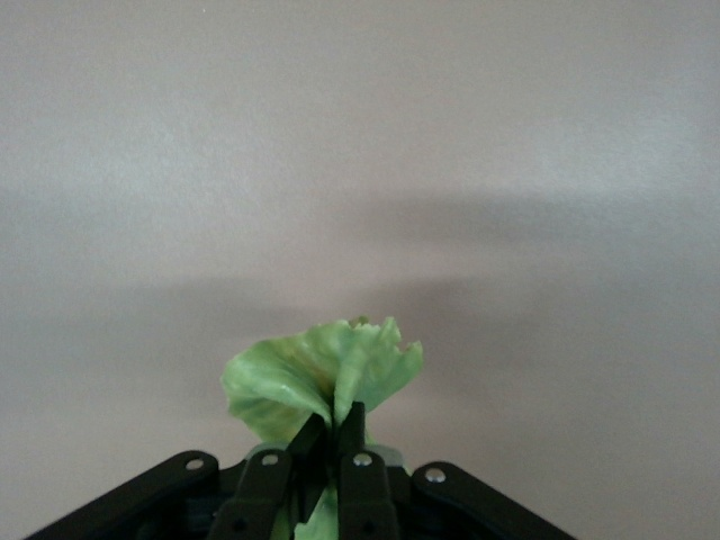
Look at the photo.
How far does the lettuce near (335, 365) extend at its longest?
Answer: Probably 6.9 centimetres.
